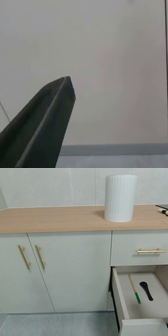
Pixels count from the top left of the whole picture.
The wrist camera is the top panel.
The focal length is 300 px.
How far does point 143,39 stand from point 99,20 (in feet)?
0.308

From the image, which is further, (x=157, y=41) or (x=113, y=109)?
(x=113, y=109)

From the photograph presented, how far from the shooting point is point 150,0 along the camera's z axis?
0.552m

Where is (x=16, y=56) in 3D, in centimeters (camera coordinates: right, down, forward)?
(-13.5, -5.6, 69.4)

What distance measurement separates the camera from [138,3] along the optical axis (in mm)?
562

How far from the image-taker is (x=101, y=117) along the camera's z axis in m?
0.777

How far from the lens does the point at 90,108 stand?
0.762m

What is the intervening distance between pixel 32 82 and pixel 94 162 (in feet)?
1.172

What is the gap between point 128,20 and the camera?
1.934 feet

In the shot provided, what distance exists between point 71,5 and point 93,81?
0.184 meters

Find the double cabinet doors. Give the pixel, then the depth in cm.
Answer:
(165,22), 57.6 cm

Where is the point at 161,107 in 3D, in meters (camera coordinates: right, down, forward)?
(0.187, 0.057, 0.724)

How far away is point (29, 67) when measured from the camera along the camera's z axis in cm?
70.6

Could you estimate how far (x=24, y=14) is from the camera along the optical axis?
0.624 meters

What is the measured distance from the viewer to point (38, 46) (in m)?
0.668

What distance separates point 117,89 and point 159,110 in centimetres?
12.1
